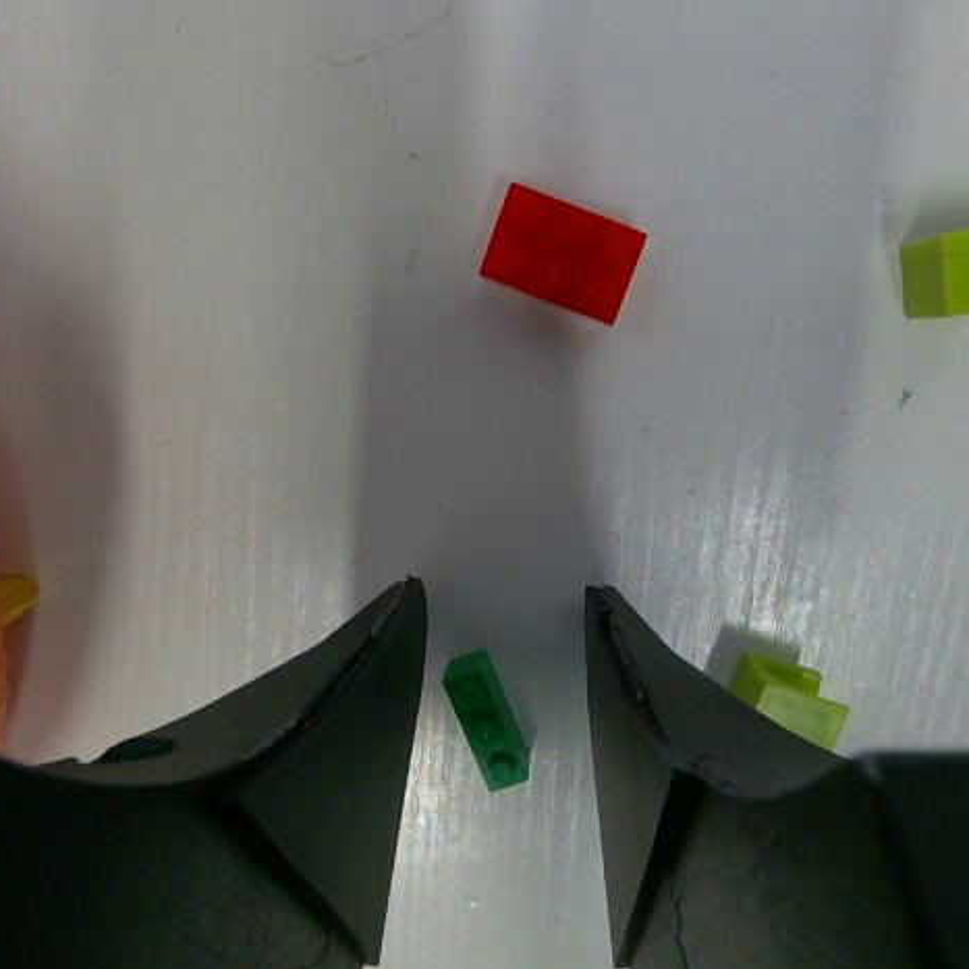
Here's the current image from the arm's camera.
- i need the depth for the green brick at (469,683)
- Approx. 15.0 cm.
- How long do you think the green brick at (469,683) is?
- Approx. 2.7 cm.
